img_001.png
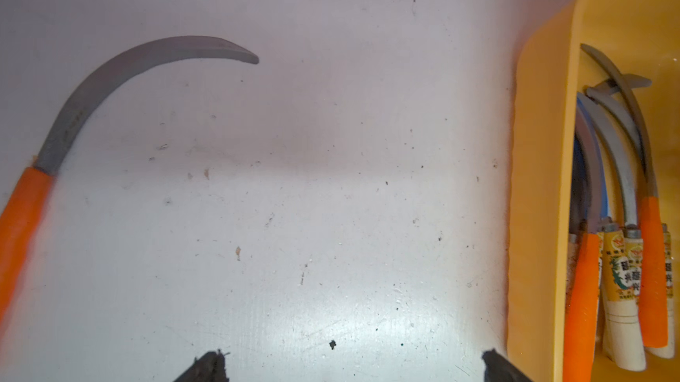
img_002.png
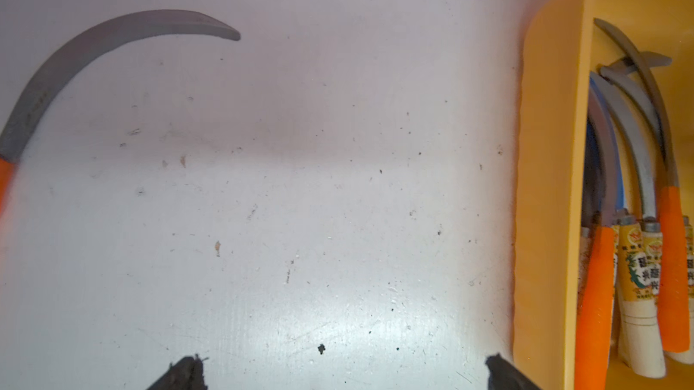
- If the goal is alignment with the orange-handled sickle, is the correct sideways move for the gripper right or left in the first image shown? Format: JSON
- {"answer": "left"}
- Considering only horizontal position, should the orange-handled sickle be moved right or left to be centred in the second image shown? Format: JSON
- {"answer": "right"}
